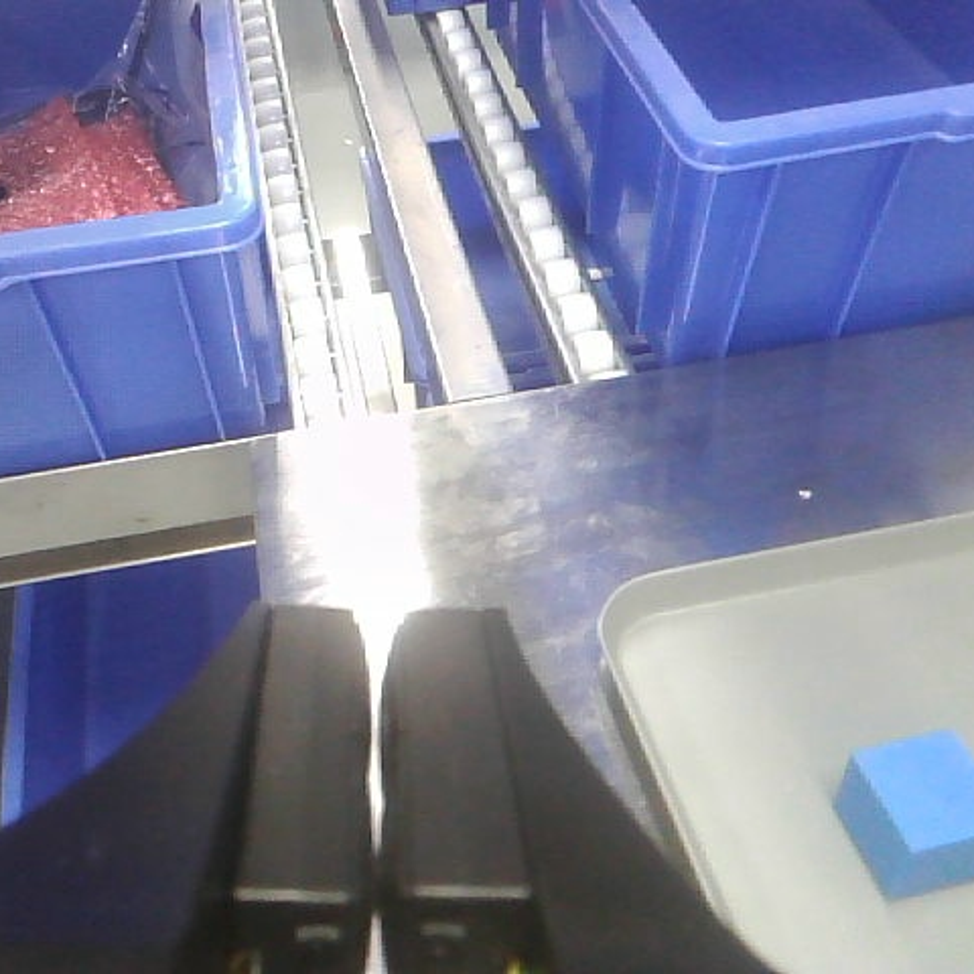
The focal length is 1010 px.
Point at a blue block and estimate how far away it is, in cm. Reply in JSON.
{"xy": [924, 810], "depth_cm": 30.5}
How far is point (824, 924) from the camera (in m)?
0.32
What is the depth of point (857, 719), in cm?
37.0
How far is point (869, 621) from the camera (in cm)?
39.7
